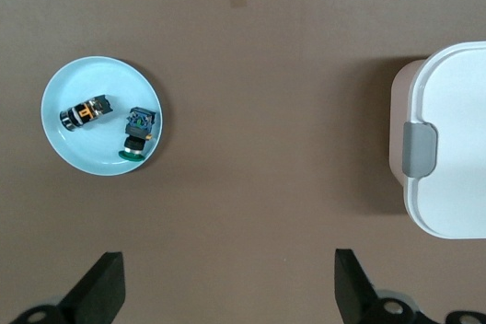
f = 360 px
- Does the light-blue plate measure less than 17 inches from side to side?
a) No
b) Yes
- b
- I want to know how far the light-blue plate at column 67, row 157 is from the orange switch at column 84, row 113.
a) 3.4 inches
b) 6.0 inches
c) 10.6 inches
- a
